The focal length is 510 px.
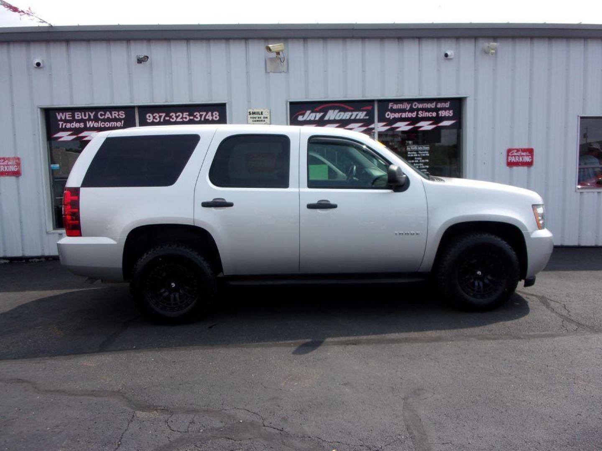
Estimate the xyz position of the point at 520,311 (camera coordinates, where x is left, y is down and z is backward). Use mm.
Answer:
(-2460, 962, -5668)

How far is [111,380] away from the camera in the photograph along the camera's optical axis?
4.13 metres

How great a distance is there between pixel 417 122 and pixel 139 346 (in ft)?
21.4

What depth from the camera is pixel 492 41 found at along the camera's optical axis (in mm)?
9141

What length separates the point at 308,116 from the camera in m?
9.14

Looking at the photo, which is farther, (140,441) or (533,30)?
(533,30)

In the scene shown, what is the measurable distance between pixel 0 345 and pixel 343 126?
249 inches

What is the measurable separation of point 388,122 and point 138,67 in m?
4.57

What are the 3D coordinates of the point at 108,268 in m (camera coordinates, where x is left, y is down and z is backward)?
(1.99, 0.45, -5.22)

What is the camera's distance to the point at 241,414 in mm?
3531

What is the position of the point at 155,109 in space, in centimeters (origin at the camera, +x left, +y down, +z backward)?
(261, -208, -906)

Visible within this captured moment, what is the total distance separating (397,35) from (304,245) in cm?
537

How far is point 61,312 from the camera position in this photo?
6059mm

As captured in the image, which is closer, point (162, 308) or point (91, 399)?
point (91, 399)

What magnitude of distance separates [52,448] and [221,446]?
1053 mm

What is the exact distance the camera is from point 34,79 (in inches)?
348

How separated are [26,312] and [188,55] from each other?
200 inches

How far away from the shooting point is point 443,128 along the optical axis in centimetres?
936

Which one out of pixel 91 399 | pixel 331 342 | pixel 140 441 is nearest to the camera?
pixel 140 441

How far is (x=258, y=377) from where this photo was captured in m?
4.14

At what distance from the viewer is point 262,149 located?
5414 mm

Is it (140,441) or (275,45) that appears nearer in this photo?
(140,441)

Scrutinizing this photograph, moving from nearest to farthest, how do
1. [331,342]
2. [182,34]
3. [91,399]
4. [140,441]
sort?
[140,441] → [91,399] → [331,342] → [182,34]
